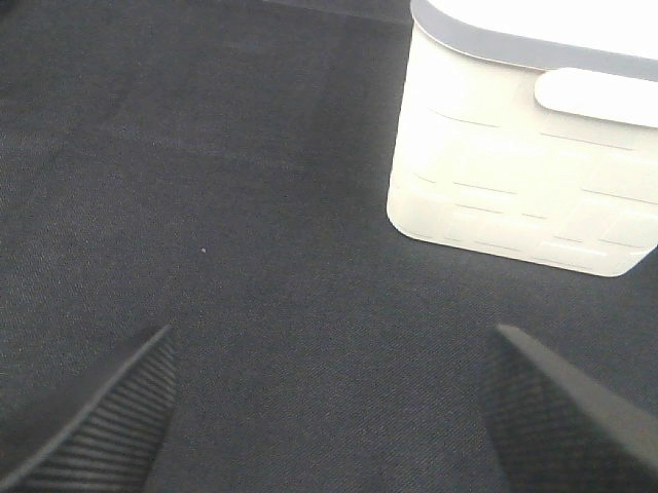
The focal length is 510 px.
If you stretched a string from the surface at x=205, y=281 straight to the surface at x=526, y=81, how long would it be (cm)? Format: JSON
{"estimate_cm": 27.3}
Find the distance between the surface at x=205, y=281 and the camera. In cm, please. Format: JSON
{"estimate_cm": 41.1}
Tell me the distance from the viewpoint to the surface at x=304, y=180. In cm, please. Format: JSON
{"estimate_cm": 49.0}
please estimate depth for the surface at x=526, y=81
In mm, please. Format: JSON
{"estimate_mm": 291}
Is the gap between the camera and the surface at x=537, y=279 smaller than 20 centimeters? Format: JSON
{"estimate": false}
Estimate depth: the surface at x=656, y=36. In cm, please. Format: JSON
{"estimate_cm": 27.4}
